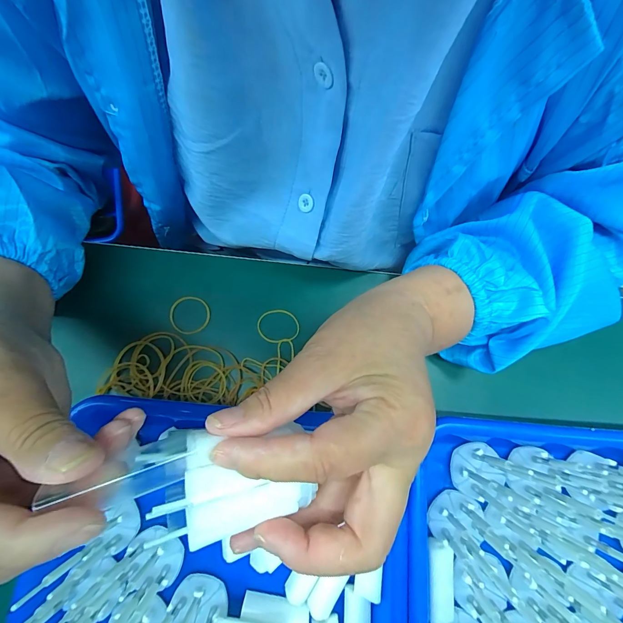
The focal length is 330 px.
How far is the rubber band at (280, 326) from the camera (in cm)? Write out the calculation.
Edge pixels: (256, 326), (299, 326)
Actual span ≈ 3.6 cm
Span in the image = 299 - 256 = 43 px
Distance = focal length × actual span / span in the image = 330 × 3.6 / 43 = 27.6 cm
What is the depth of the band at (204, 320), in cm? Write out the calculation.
Edge pixels: (168, 315), (211, 315)
Actual span ≈ 3.6 cm
Span in the image = 211 - 168 = 43 px
Distance = focal length × actual span / span in the image = 330 × 3.6 / 43 = 27.6 cm
